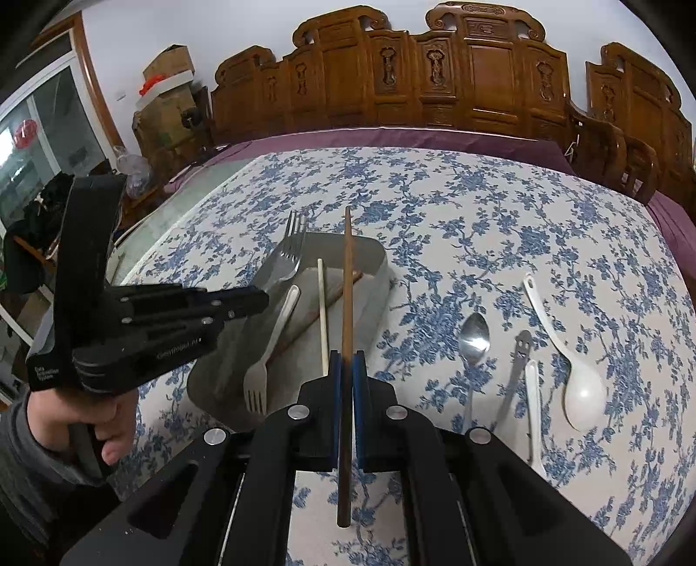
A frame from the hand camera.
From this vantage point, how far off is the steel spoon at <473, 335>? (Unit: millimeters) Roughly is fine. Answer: 219 millimeters
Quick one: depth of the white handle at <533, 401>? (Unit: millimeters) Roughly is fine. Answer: 171 millimeters
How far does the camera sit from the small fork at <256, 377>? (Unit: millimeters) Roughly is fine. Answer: 235 millimeters
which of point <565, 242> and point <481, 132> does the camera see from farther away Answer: Point <481, 132>
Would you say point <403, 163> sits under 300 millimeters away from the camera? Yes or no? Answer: No
